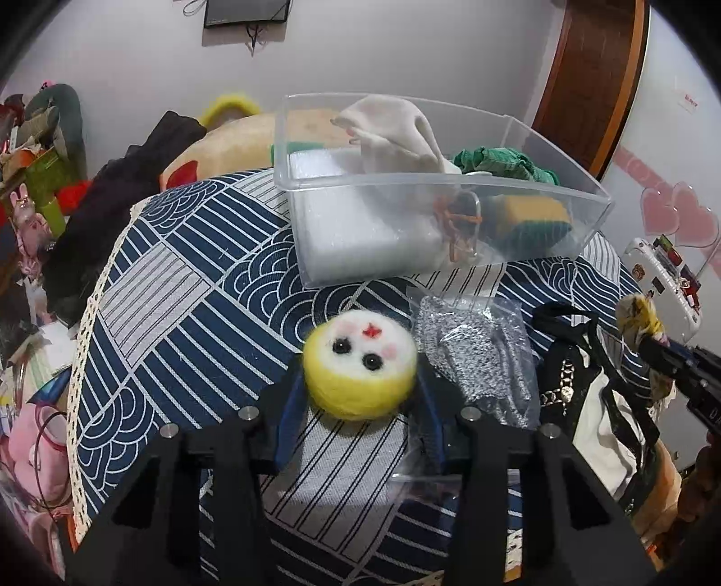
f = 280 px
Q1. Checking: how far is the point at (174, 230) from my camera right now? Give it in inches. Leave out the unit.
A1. 6.9

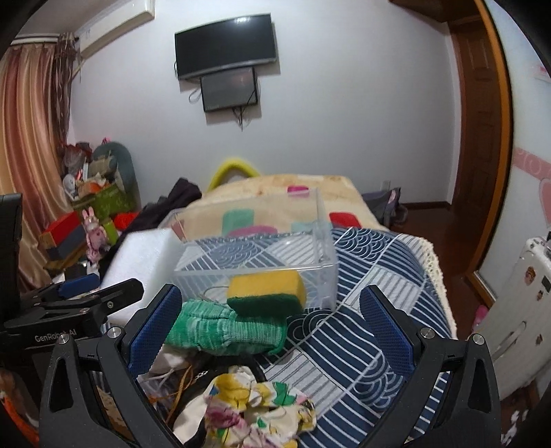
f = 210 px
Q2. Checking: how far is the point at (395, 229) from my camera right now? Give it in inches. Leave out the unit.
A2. 58.9

